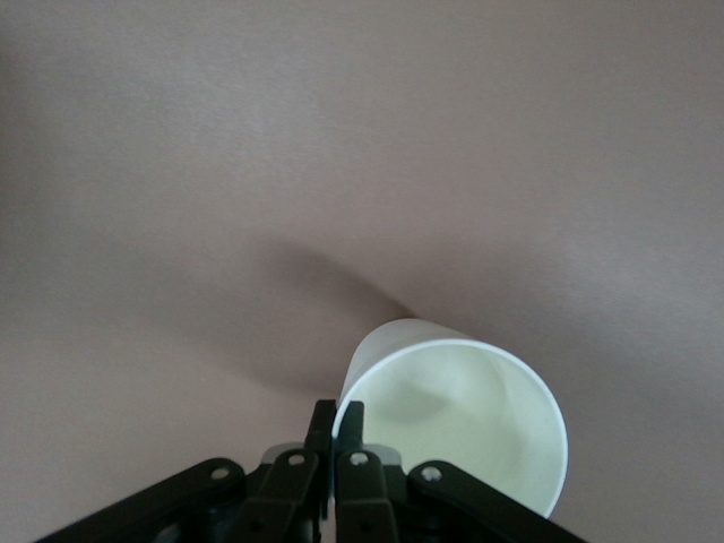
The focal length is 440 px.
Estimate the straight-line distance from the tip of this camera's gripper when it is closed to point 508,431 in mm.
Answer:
71

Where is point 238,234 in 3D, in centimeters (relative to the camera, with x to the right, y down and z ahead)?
(-6.5, -2.1, 22.2)

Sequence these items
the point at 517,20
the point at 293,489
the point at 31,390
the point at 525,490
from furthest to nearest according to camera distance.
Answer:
1. the point at 31,390
2. the point at 517,20
3. the point at 525,490
4. the point at 293,489

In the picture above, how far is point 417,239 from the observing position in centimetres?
22.3

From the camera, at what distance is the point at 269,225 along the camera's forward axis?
0.222 metres

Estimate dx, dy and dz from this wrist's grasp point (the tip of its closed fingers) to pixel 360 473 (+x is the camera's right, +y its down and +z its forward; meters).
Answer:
(0.009, -0.012, -0.052)

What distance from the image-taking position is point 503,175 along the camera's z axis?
21.8 centimetres

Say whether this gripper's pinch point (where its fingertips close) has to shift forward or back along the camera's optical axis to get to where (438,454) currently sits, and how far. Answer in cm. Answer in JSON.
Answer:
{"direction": "forward", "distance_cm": 4.3}

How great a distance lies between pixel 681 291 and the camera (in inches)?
9.04

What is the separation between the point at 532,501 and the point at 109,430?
219mm

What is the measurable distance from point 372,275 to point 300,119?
0.085m

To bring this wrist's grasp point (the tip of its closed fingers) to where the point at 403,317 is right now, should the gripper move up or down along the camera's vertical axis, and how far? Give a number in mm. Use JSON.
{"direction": "up", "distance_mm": 41}

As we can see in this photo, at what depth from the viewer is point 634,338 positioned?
23.4cm

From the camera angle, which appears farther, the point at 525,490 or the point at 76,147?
the point at 76,147

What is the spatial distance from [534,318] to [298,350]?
0.126 metres

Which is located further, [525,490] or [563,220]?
[563,220]

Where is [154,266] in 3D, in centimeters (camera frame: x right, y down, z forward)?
(-10.9, -0.5, 22.5)

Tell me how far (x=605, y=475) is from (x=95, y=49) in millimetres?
349

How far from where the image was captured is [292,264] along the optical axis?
0.739 ft

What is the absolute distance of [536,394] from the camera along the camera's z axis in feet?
0.531

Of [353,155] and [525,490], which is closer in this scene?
[525,490]

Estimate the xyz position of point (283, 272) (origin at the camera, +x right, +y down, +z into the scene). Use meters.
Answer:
(-0.042, -0.002, 0.226)

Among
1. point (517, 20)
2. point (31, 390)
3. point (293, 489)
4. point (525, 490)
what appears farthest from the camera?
point (31, 390)

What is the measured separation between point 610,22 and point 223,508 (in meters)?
0.253

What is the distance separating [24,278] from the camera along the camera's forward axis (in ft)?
0.740

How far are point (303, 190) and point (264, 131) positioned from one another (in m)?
0.034

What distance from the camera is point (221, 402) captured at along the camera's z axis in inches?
9.39
